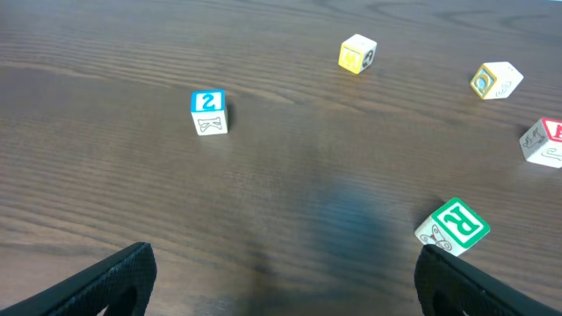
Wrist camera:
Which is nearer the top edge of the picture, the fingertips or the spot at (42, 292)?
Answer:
The fingertips.
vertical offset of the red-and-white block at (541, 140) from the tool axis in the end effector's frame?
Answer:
25 millimeters down.
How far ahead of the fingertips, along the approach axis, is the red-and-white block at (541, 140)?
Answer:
About 166 millimeters.
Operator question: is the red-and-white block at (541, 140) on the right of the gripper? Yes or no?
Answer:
Yes.
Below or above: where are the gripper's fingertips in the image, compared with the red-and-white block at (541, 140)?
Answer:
Below.
